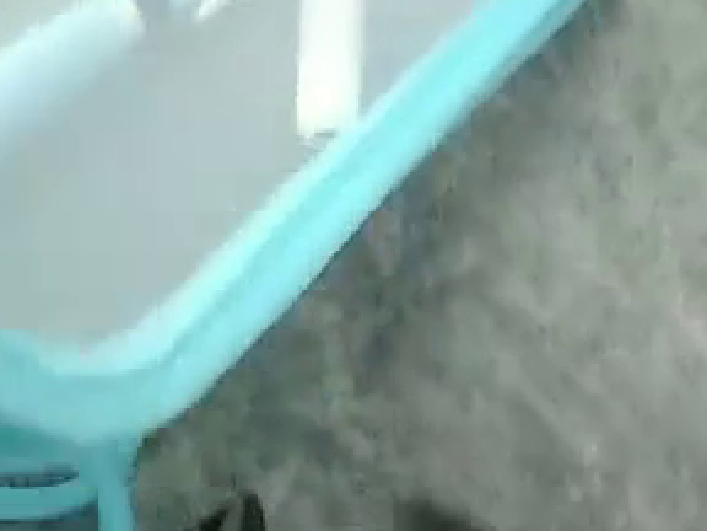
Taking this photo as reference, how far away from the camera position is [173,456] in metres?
0.210

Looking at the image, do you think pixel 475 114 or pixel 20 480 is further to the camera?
pixel 475 114

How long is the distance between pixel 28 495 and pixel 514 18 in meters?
0.138

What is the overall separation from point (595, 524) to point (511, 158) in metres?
0.080

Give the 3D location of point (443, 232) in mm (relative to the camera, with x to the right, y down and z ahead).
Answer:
(19, -7, 236)

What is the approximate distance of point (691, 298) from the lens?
0.793 feet

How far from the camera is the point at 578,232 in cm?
24.1

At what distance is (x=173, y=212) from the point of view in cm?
21.6

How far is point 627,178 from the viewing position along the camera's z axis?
24.8 centimetres

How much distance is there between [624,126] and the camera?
0.827 feet

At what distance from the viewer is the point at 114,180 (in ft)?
0.708

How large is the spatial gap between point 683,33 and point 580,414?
9.6 centimetres

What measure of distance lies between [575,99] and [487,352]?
64 millimetres

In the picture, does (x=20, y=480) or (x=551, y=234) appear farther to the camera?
(x=551, y=234)

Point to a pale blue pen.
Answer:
(69, 62)

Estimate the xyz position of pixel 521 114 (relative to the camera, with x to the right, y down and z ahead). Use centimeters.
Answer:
(3.7, -3.3, 24.8)

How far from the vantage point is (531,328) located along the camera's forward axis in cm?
23.2
